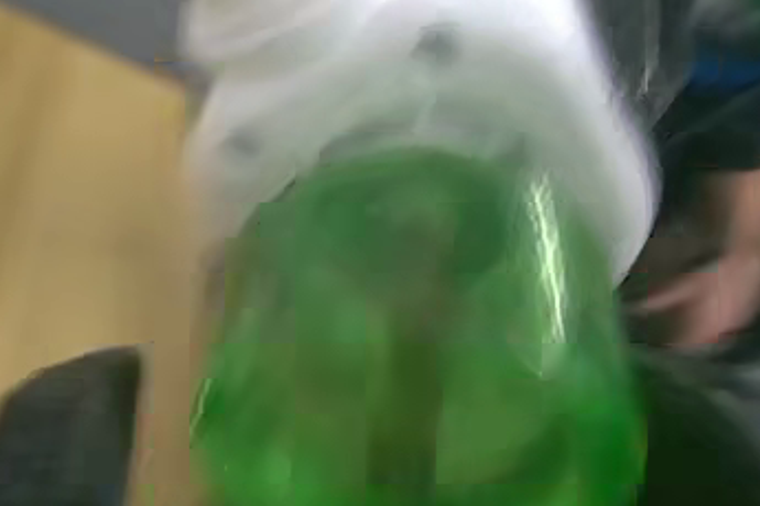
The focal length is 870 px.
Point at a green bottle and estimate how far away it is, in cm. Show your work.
Position in the image: (415, 397)
Opposite edges: (210, 355), (624, 355)
Apparent size = 624 − 210 = 414 px
True size ≈ 3.9 cm
Distance = focal length × true size ÷ apparent size = 870 × 3.9 ÷ 414 = 8.2 cm
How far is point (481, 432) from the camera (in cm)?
7.7
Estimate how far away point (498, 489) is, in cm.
7.9
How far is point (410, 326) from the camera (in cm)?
7.6
